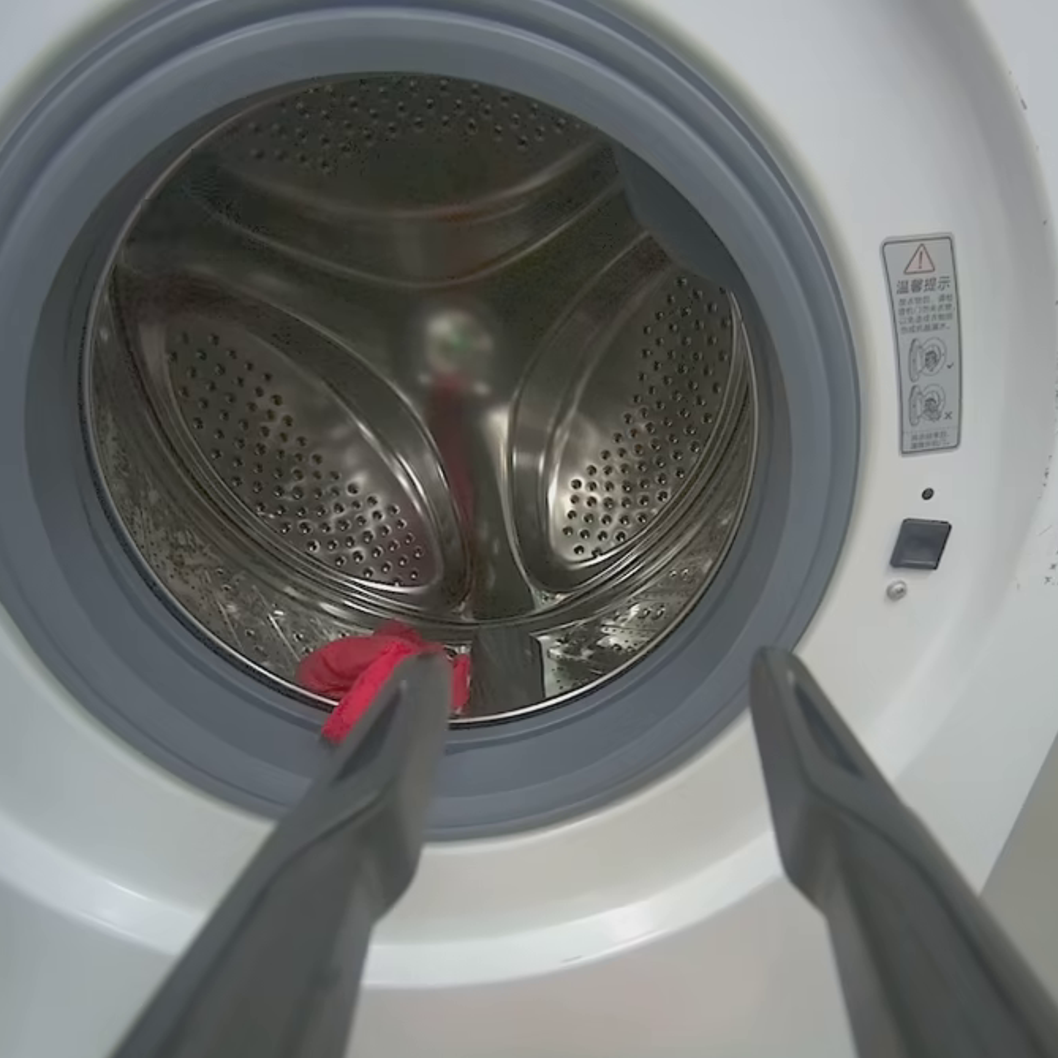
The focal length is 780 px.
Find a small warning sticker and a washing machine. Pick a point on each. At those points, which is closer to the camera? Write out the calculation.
Small warning sticker: at (922, 283), depth ≈ 27.1 cm
Washing machine: at (628, 339), depth ≈ 54.2 cm
Comparison: 27.1 < 54.2
Answer: small warning sticker
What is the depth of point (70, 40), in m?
0.21
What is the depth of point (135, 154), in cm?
22.1
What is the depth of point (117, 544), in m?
0.33
